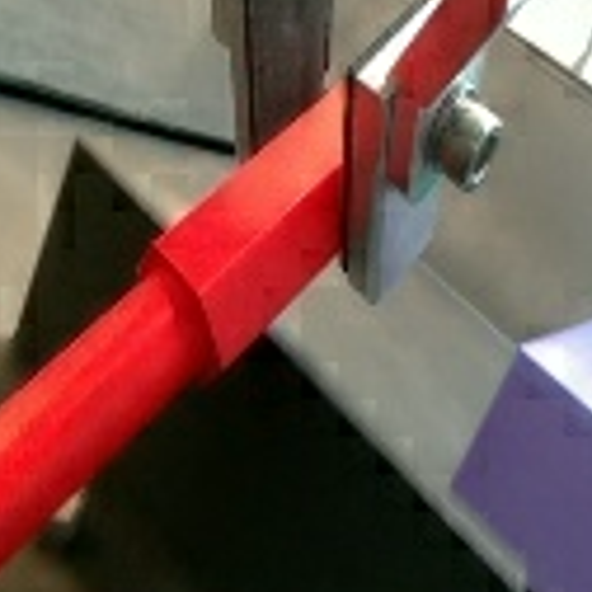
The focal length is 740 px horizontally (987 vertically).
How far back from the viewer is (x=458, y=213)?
1.837 ft

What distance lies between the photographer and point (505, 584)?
0.124 metres

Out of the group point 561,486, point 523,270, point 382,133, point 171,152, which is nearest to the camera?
point 382,133

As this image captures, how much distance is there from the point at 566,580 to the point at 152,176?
23.2 cm

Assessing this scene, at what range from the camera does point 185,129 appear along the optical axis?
1.441 feet

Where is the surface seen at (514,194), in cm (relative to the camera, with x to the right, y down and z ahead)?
(16.0, -5.5, 54.2)

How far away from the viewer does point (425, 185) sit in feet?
0.430

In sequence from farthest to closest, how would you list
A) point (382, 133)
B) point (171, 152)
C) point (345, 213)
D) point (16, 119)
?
point (171, 152), point (16, 119), point (345, 213), point (382, 133)

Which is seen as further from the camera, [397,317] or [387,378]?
[397,317]

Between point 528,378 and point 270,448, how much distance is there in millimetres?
127

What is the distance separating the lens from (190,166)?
409mm

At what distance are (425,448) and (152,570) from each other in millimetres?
172

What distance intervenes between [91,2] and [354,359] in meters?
0.197

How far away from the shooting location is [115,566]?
0.141 metres

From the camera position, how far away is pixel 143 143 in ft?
1.290

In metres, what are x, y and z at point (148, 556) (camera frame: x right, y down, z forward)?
(-0.030, 0.040, 0.148)

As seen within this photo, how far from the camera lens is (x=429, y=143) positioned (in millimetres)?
122

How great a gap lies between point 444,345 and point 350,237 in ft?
0.984

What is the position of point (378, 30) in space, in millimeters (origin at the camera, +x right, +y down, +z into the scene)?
(66, -159, 600)

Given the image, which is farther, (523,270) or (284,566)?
(523,270)

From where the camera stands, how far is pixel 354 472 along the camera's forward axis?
0.447 ft

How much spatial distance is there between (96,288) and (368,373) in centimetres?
17.8

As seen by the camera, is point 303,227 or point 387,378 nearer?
point 303,227
